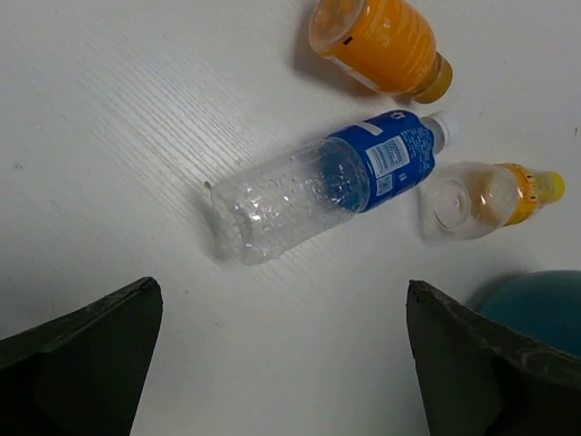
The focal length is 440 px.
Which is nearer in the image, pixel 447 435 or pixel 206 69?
pixel 447 435

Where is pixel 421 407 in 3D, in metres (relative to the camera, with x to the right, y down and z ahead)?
(0.124, 0.179, 0.405)

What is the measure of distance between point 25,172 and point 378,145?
23.0 cm

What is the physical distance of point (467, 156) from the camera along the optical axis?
41.7 cm

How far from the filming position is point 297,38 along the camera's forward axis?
1.140 feet

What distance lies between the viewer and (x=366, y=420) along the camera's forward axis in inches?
15.04

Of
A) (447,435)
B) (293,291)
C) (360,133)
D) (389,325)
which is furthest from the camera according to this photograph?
(389,325)

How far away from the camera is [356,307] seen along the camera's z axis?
0.374 m

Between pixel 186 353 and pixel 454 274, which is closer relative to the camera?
pixel 186 353

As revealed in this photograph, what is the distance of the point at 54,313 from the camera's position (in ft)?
0.939

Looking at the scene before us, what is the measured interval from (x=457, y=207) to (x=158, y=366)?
265 mm

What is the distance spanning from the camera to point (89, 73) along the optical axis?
29.2 centimetres

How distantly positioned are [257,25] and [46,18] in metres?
0.139

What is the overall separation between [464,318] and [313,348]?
0.271 meters

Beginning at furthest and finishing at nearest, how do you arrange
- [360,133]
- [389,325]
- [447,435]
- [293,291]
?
[389,325] → [293,291] → [360,133] → [447,435]

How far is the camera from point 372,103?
1.229 ft

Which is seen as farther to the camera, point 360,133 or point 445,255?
point 445,255

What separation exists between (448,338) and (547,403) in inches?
1.66

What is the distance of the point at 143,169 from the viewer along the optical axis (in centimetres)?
30.6

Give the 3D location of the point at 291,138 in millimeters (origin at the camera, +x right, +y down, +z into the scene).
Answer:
(1, -62, 347)

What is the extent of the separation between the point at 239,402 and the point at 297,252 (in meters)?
0.125

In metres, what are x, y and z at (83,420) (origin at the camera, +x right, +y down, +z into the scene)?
(-0.046, 0.045, 0.095)

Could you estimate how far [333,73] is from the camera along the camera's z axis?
0.360m
